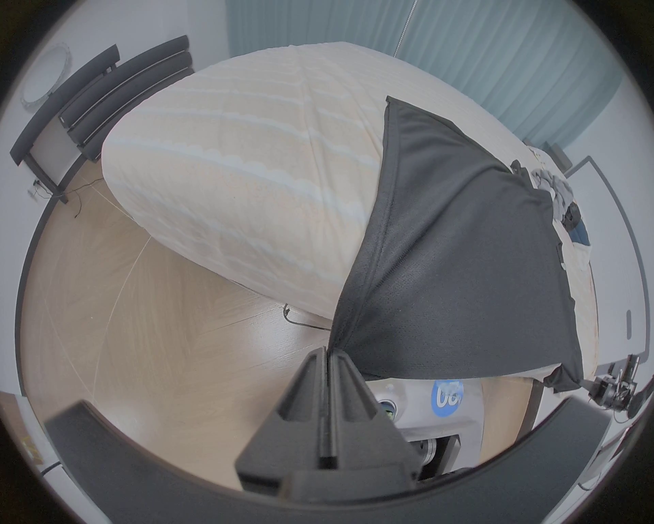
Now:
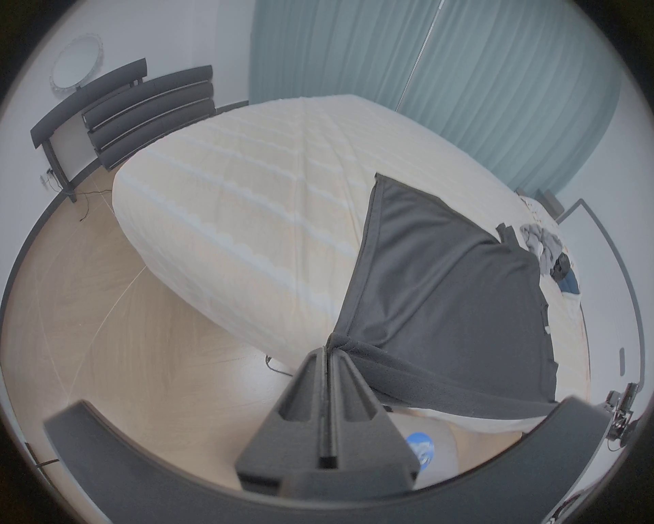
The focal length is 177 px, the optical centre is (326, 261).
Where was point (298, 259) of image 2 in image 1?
[320, 170]
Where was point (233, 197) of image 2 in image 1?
[236, 123]
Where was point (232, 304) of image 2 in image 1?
[247, 232]
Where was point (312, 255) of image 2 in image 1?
[334, 167]
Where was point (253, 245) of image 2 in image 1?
[267, 161]
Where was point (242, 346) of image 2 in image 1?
[258, 303]
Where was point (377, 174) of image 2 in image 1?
[388, 97]
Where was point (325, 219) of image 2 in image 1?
[341, 136]
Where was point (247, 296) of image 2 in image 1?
[265, 215]
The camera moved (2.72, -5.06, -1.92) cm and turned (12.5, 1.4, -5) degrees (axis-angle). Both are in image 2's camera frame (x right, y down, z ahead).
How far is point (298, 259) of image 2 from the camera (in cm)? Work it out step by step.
In image 1: (320, 170)
Lens distortion: too large to triangulate
Depth by eye: about 19.9 cm
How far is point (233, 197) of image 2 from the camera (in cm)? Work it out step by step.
In image 1: (236, 123)
Lens distortion: too large to triangulate
Depth by eye: about 22.2 cm
